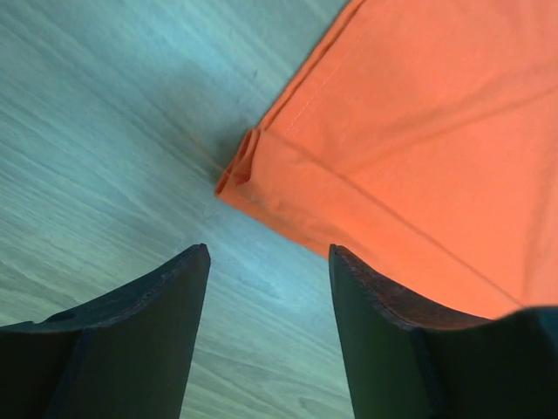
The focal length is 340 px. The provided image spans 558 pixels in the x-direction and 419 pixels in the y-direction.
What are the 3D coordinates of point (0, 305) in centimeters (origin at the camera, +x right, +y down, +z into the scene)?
(-16.8, 5.5, 20.2)

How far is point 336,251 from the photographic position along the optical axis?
133mm

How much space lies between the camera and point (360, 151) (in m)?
0.23

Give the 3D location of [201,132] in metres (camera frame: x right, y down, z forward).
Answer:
(-0.047, -0.048, 0.200)

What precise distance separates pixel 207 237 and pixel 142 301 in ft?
0.45

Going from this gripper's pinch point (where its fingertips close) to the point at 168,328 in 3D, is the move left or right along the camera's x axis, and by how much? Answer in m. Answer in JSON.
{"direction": "left", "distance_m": 0.027}

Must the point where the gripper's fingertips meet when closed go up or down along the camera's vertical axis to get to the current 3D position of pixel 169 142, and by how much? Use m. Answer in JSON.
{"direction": "up", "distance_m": 0.058}

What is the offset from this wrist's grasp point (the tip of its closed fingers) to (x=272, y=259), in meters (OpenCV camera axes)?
(0.000, 0.016, 0.091)

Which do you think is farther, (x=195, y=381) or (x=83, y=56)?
(x=195, y=381)

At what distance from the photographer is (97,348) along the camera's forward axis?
60 millimetres

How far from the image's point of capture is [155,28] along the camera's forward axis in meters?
0.18

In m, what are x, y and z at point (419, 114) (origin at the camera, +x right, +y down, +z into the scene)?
(0.094, -0.068, 0.232)

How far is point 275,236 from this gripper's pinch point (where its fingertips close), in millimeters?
86

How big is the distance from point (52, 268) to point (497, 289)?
1.165 feet

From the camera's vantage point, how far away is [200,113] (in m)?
0.20

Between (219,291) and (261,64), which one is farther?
(219,291)

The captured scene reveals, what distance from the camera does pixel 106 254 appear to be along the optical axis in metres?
0.21

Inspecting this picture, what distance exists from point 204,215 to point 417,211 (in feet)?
0.52

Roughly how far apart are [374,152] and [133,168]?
0.15m

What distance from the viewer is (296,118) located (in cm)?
21.1

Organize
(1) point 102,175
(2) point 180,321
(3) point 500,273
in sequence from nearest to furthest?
1. (2) point 180,321
2. (1) point 102,175
3. (3) point 500,273

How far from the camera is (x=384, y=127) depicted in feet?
0.75

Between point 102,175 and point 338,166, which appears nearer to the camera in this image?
point 102,175

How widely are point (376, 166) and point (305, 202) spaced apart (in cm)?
5.6

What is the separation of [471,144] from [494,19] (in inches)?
3.22

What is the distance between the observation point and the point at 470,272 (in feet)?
0.97

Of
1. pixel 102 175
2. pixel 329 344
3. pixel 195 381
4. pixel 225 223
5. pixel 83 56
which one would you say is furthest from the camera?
pixel 329 344
